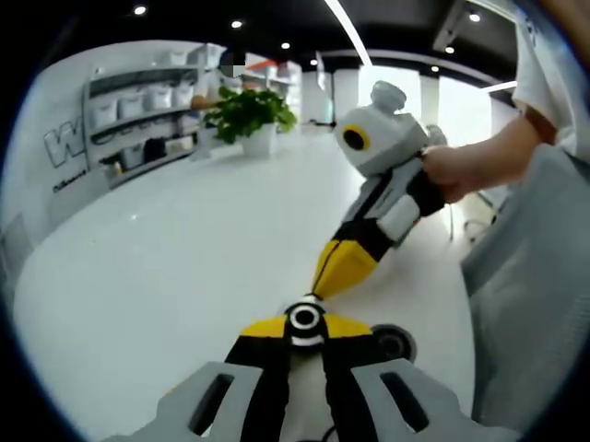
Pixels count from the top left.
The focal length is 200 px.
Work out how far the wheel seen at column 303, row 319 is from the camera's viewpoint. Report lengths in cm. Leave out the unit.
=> 11.8
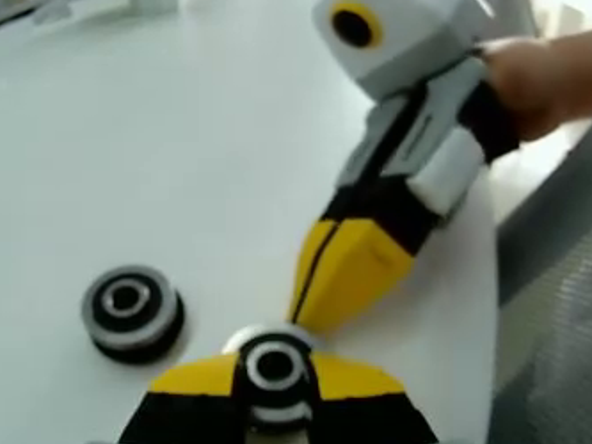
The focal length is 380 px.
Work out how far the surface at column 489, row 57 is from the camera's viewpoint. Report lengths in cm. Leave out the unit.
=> 16.6
